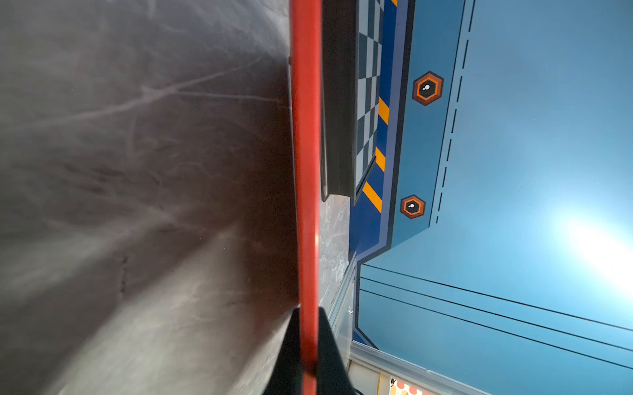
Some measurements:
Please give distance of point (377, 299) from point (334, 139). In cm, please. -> about 45.1 centimetres
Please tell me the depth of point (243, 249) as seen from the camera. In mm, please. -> about 145 millimetres
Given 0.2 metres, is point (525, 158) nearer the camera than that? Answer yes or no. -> no
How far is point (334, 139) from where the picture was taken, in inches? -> about 9.1 inches
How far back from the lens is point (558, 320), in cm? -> about 38.9 centimetres
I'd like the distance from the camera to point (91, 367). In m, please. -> about 0.078 metres
